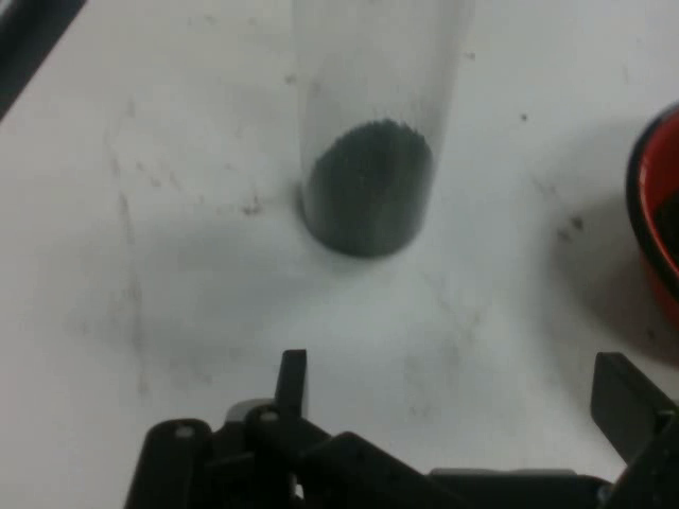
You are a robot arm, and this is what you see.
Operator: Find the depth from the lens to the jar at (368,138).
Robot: 25.2 centimeters
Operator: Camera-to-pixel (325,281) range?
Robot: 31.1 centimeters
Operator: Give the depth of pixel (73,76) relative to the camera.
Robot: 38.3 centimeters
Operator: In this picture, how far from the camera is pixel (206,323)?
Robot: 29.7 centimeters
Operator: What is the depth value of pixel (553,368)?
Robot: 28.8 centimeters
